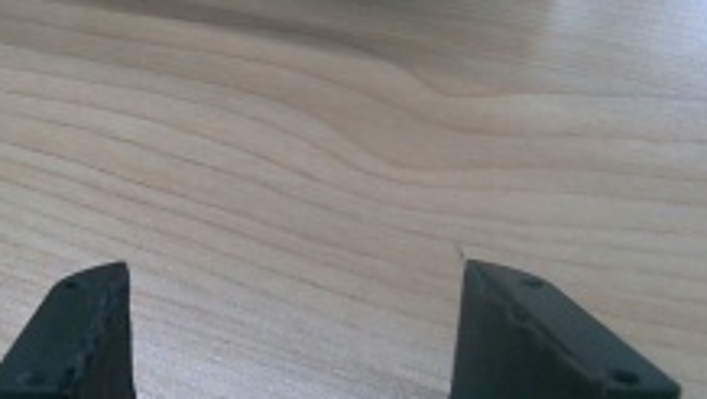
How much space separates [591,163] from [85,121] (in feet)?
0.385

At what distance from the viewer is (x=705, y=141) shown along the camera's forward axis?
159 millimetres

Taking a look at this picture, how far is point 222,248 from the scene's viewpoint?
0.144 meters

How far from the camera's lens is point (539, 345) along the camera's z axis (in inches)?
3.15

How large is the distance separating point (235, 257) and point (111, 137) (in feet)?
0.168

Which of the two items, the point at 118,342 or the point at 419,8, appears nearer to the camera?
the point at 118,342

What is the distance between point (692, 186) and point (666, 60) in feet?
0.127

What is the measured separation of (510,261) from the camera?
140mm

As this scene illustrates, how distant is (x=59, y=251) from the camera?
0.145 metres

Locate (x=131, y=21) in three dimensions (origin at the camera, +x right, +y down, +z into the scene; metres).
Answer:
(-0.064, -0.051, 0.200)

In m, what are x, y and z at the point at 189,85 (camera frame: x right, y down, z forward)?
(-0.042, -0.029, 0.180)

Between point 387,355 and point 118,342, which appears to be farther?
point 387,355

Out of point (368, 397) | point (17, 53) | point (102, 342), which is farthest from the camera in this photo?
point (17, 53)

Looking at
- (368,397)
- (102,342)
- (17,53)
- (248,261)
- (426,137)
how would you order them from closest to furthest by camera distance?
(102,342), (368,397), (248,261), (426,137), (17,53)

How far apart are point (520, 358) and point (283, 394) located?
5.1 cm

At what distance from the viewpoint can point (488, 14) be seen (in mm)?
192

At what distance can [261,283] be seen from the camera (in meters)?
0.138

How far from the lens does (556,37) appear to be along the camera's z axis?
0.604ft

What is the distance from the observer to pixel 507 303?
8.8cm

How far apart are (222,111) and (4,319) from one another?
71mm

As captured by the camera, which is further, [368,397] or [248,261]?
[248,261]

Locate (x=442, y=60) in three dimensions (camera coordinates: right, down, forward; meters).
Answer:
(0.021, -0.033, 0.181)

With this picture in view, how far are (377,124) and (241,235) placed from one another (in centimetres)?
4.3
